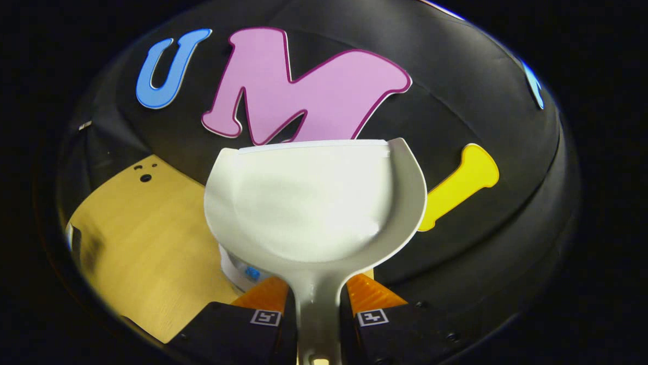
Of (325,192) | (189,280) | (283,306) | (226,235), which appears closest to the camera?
(283,306)

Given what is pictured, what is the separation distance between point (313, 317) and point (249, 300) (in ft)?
0.134

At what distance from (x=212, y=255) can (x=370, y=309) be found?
477 mm

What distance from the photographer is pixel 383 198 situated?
162mm

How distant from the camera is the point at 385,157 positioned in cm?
17.9

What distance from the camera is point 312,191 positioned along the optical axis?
16.9cm

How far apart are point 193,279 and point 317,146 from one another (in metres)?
0.463

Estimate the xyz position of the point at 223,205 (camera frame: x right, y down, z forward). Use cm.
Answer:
(-9.8, 2.5, 15.0)

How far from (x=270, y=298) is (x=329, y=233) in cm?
8.3

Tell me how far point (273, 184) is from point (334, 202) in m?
0.067

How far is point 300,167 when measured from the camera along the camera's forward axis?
0.179m

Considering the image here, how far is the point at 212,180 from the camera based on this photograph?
150mm

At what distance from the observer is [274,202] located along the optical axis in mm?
167

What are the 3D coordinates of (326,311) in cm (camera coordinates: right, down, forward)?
(0.2, 8.8, 7.8)

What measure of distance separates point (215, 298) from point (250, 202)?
1.195ft

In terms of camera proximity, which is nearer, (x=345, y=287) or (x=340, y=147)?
(x=345, y=287)

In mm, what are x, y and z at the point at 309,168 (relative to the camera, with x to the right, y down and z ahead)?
(-15, -17, 178)

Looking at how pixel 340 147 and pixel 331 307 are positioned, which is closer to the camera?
pixel 331 307

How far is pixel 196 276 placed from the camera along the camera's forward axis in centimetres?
29.1

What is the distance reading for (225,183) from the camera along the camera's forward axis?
16.4 centimetres

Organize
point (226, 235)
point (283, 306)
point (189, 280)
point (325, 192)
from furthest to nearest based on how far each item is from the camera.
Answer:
point (189, 280)
point (325, 192)
point (226, 235)
point (283, 306)

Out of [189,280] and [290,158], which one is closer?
[290,158]

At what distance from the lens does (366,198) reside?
0.163m
